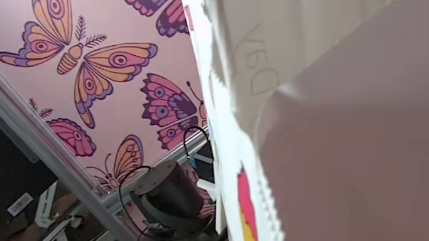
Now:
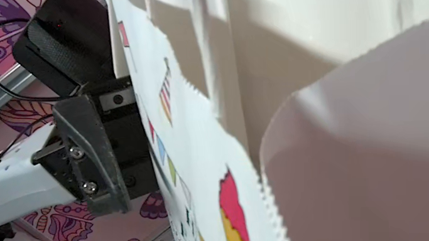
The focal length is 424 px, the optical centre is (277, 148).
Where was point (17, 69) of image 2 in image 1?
[183, 146]
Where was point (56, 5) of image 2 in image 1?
moved
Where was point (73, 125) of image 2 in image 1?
moved
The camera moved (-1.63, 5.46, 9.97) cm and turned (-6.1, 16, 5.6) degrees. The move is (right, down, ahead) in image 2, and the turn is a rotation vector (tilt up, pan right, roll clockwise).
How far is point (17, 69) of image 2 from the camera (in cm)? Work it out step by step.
Match in image 1: (183, 146)
Lens distortion: small, but non-square pixels can throw off triangulation
Estimated depth ≈ 63.5 cm
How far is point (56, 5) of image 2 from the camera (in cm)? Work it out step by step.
Match in image 1: it moved, so can't triangulate
Estimated depth ≈ 28.7 cm
